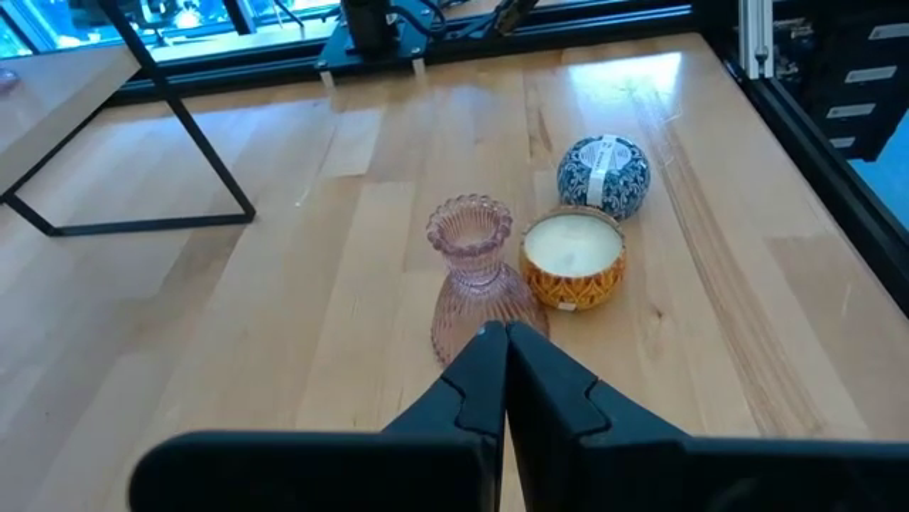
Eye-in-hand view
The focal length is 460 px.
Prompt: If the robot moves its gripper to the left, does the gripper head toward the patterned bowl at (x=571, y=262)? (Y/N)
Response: N.

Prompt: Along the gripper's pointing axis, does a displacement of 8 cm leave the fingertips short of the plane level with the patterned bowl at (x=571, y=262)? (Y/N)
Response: Y.

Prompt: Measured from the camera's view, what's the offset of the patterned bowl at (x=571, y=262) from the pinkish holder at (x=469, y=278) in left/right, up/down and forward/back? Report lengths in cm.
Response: right 5.8, up 0.7, forward 3.8

